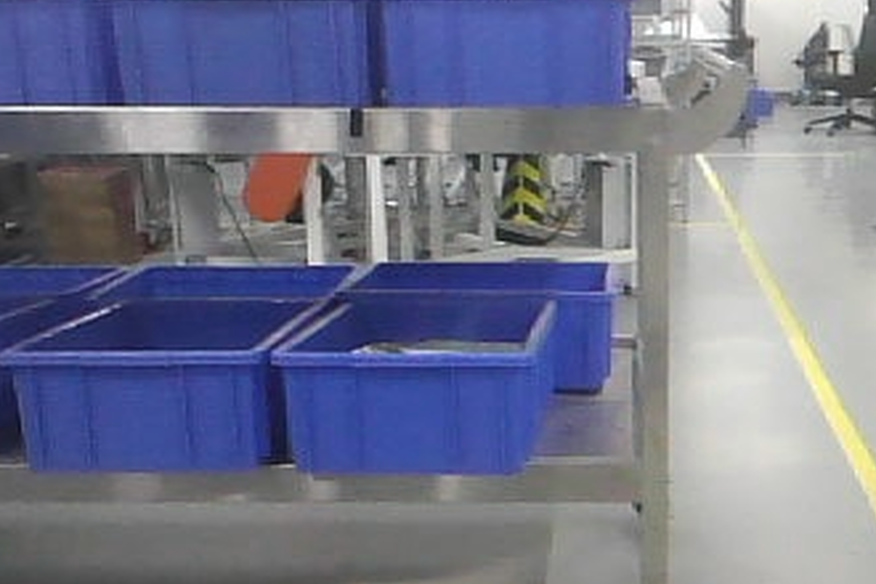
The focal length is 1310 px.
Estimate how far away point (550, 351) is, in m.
2.056
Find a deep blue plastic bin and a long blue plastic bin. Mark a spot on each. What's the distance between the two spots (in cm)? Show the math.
Deep blue plastic bin: at (197, 46), depth ≈ 176.0 cm
Long blue plastic bin: at (372, 410), depth ≈ 172.6 cm
Difference across the image ≈ 54.1 cm
Depth difference = 176.0 - 172.6 = 3.4 cm
Total distance = sqrt(difference across the image^2 + depth difference^2) = sqrt(54.1^2 + 3.4^2) = 54.2 cm
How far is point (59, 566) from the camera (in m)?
2.462
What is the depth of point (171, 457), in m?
1.768
